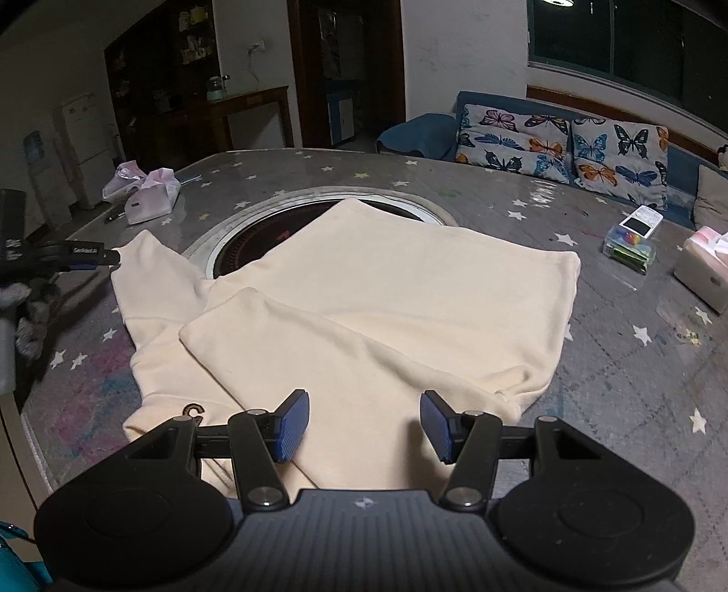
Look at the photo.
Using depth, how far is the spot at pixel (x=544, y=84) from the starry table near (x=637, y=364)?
2.45 meters

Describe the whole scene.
A cream cloth lies partly folded on a dark grey table, with a black gripper in front of it and another piece of robotic equipment at the left edge. Tissue packs and a few small items sit around the table. Behind it are a blue sofa with patterned cushions, a doorway and some dark wooden furniture.

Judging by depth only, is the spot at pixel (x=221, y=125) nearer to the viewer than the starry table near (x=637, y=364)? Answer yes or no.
No

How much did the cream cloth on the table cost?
The photo can't show what the cloth cost, so I can't tell.

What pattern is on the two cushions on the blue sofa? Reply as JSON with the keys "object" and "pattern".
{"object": "cushions", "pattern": "butterflies"}

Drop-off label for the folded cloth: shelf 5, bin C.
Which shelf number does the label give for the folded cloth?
Shelf 5

